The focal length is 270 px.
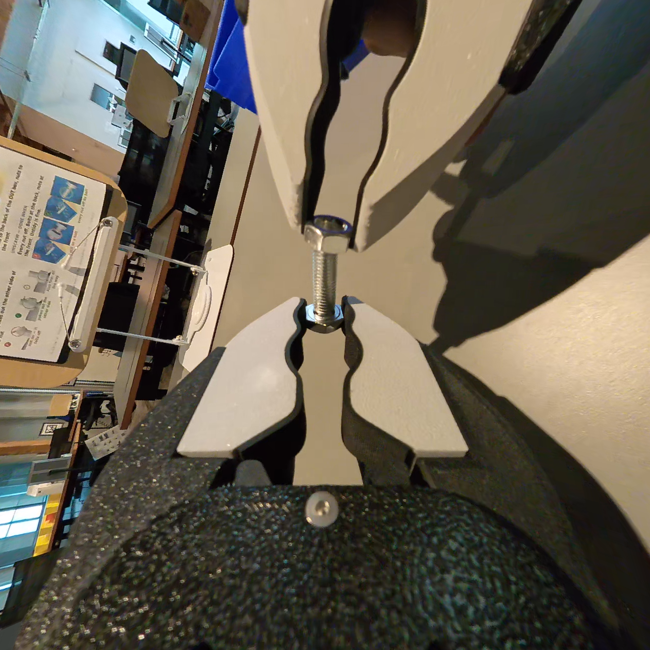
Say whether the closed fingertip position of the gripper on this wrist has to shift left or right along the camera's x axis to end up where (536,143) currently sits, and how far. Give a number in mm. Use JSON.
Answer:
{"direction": "right", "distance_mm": 109}

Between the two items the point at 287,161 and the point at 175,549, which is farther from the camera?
the point at 287,161

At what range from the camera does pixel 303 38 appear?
7.0 centimetres

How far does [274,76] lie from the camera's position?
0.245 ft

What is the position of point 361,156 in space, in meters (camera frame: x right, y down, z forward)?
(0.033, -0.152, 0.247)

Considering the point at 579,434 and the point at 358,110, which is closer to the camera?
the point at 579,434

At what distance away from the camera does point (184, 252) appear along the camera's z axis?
1601mm

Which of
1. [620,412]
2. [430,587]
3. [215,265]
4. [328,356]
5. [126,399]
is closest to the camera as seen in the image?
[430,587]

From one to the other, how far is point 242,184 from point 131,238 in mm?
1995

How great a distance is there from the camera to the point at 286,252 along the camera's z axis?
1.026ft

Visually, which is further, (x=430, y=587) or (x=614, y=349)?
(x=614, y=349)

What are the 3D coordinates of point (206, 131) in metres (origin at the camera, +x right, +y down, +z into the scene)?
(-0.697, -1.134, 1.598)

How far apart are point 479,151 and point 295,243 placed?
18.8 cm

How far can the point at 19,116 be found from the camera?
4992mm

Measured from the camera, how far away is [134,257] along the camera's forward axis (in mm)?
3648

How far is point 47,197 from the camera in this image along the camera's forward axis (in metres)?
0.40

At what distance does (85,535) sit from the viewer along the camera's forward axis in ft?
0.16

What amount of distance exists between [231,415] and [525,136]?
195mm

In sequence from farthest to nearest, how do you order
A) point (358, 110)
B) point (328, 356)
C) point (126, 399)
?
point (126, 399) > point (358, 110) > point (328, 356)

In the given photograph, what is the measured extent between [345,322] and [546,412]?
3.68 inches

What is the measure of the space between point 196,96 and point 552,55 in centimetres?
189.6

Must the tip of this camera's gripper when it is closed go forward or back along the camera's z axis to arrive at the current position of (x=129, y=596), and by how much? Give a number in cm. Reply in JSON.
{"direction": "back", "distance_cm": 10.4}

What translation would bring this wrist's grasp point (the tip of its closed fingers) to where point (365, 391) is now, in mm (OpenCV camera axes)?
(12, 29, -65)

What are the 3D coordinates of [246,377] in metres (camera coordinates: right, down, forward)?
(-0.024, 0.016, 0.083)

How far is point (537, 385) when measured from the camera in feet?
0.40

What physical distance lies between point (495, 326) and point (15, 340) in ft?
1.91

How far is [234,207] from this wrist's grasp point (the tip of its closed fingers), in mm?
435
